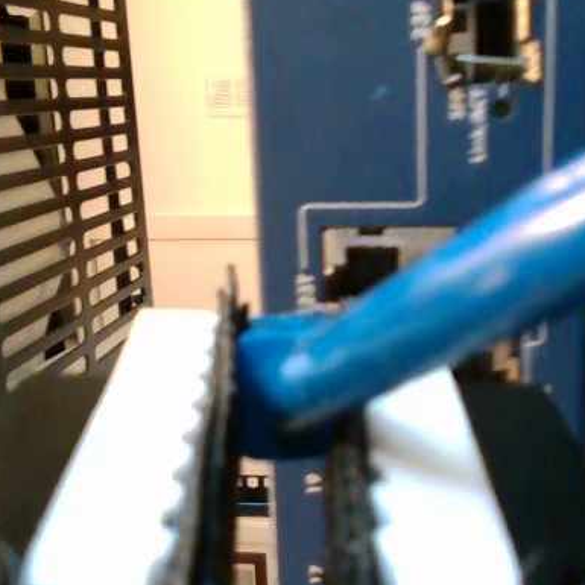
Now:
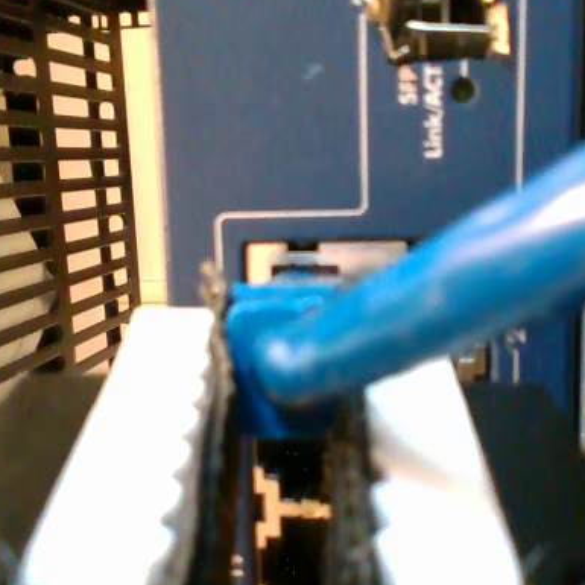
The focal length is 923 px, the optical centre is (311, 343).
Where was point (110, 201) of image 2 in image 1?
[116, 148]
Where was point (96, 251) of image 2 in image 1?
[106, 198]
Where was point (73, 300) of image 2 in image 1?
[87, 245]
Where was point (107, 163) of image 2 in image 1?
[113, 111]
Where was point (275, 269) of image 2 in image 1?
[349, 250]
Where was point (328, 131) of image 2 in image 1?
[392, 140]
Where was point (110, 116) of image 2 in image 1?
[115, 64]
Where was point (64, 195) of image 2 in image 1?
[76, 144]
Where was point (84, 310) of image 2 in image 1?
[97, 255]
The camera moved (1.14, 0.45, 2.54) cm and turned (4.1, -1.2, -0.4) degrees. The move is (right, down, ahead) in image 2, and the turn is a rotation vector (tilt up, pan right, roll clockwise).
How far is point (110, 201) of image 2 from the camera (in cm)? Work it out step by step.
In image 1: (116, 148)
Lens distortion: small
With the camera's turn undone = (116, 148) rotated by (-4.1, 1.2, 0.4) degrees = (140, 215)
Shift in x = 140 - 110 = 30 px
Pixels from centre = 140 - 311 = -171 px
Depth = (focal length * move right - pixels from centre * move ahead) / shift = (923 * 1.14 - (-171) * 2.54) / 30 = (1052.22 - (-434.34)) / 30 = 1486.56 / 30 = 49.6 cm
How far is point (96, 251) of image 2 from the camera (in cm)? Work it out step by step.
In image 1: (106, 198)
Lens distortion: small
With the camera's turn undone = (106, 198) rotated by (-4.1, 1.2, 0.4) degrees = (129, 264)
Shift in x = 129 - 96 = 33 px
Pixels from centre = 129 - 311 = -182 px
Depth = (focal length * move right - pixels from centre * move ahead) / shift = (923 * 1.14 - (-182) * 2.54) / 33 = (1052.22 - (-462.28)) / 33 = 1514.5 / 33 = 45.9 cm
